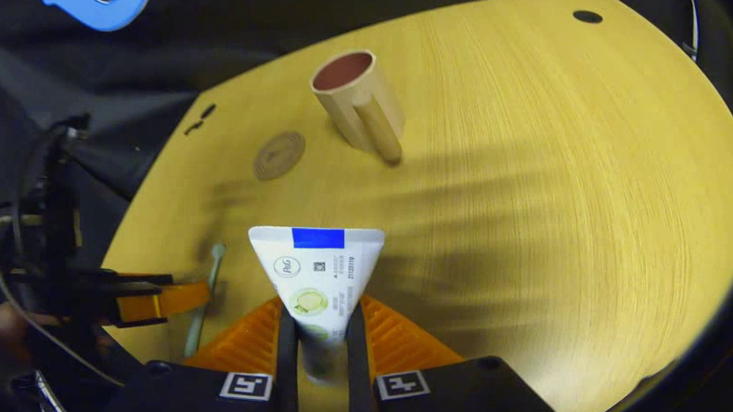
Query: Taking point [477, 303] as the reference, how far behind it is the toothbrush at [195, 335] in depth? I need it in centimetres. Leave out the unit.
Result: 6.7
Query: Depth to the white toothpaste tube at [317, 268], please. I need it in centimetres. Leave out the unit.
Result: 10.8
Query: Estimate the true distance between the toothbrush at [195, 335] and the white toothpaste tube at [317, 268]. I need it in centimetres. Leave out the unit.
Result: 26.9
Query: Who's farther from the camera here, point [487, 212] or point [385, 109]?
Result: point [385, 109]
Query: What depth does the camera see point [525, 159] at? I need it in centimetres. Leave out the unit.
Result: 23.9
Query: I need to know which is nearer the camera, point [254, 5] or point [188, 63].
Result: point [254, 5]
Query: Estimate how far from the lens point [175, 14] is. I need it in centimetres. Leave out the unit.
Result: 39.6
